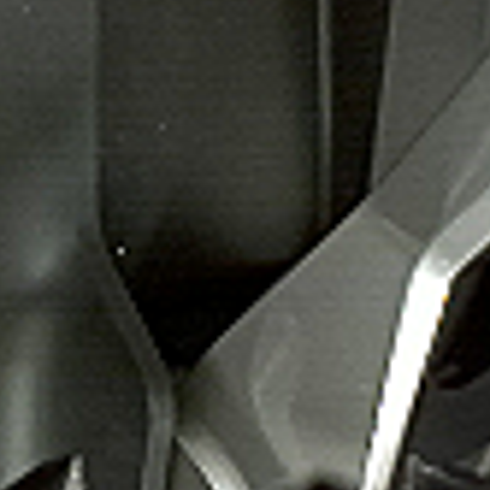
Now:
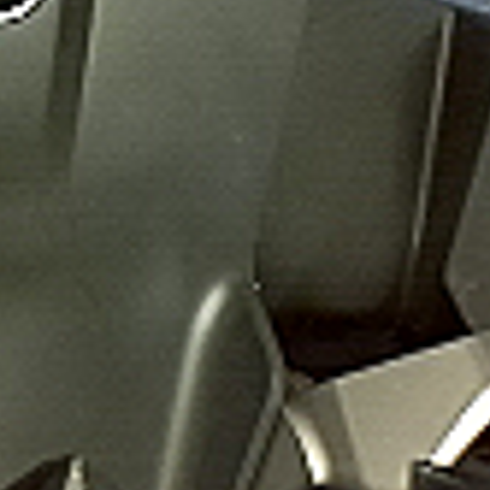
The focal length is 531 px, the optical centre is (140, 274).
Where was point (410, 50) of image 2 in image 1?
out of view
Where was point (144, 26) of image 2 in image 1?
out of view
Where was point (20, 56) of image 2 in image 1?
out of view
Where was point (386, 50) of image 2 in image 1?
out of view
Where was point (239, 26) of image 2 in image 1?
out of view
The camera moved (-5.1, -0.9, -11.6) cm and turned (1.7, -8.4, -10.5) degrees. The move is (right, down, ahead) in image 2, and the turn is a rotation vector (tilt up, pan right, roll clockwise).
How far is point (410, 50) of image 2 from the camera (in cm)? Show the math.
Match in image 1: out of view, so can't triangulate
Estimated depth ≈ 38.8 cm
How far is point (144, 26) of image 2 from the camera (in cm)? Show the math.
Match in image 1: out of view, so can't triangulate
Estimated depth ≈ 24.8 cm
